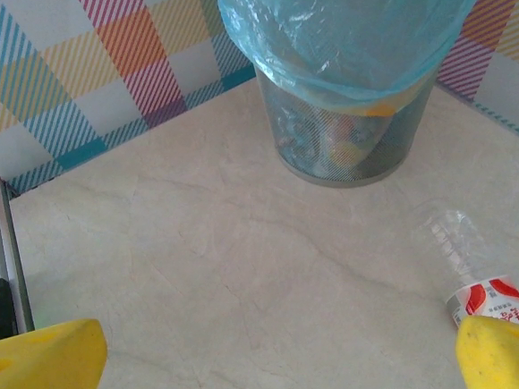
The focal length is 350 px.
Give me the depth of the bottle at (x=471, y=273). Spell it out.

Four hundred seven millimetres.

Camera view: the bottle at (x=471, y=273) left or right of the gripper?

Right.

